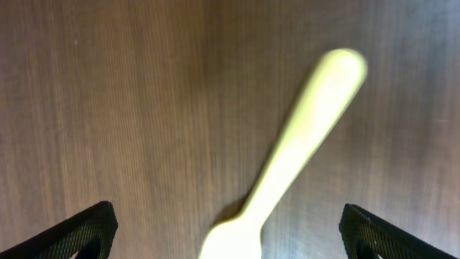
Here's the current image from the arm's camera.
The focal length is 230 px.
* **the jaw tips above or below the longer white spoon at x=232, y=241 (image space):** above
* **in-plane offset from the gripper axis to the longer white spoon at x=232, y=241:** 0.1 in right and 2.4 in down
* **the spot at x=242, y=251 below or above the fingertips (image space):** below
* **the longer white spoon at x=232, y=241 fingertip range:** 2.8 in
